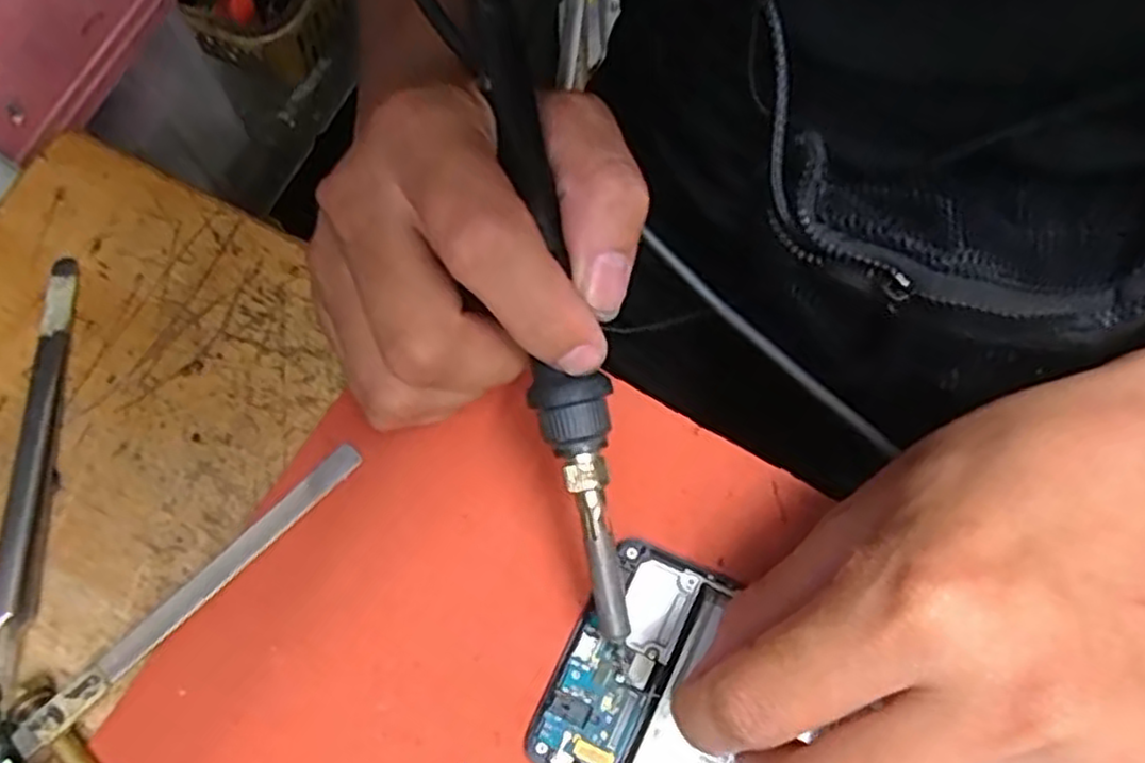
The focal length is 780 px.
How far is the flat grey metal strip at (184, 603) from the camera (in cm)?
24.4
